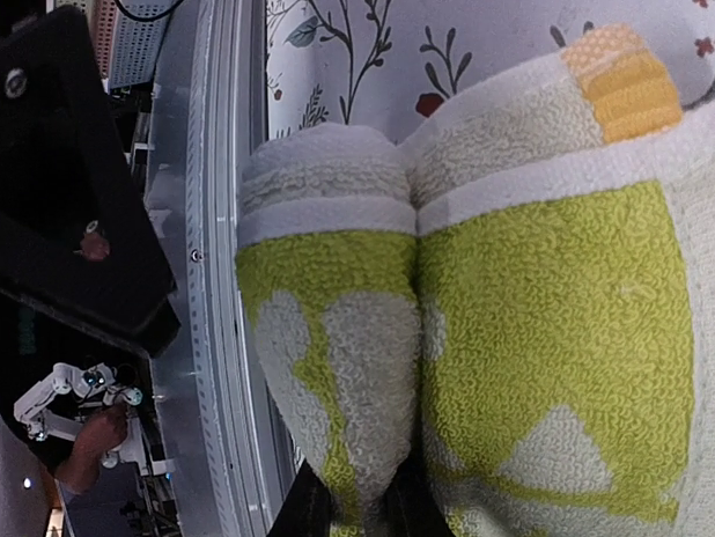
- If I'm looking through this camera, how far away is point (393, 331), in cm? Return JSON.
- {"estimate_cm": 7.4}
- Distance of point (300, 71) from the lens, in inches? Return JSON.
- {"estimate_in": 6.2}
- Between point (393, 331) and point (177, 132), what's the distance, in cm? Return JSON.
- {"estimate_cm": 40.7}
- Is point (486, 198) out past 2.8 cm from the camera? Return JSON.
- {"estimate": true}
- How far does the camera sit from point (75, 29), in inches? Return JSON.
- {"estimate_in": 2.5}
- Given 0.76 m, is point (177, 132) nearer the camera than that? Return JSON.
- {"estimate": true}
